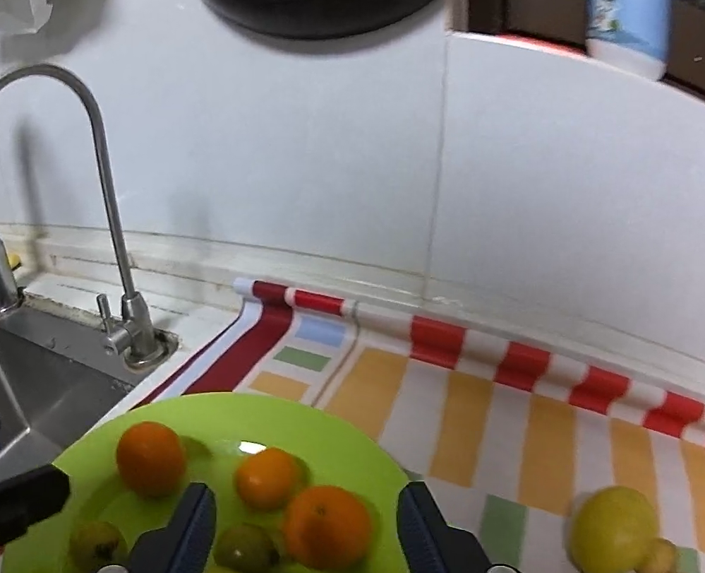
* **the spot at (x=201, y=522) camera depth (cm):** 9.0
* **depth at the spot at (x=0, y=244) (cm):** 40.2
* **the spot at (x=410, y=499)/the spot at (x=127, y=124) farther from lens:** spot at (x=127, y=124)
* **farther object (the spot at (x=288, y=347) | the spot at (x=22, y=265)):** spot at (x=22, y=265)
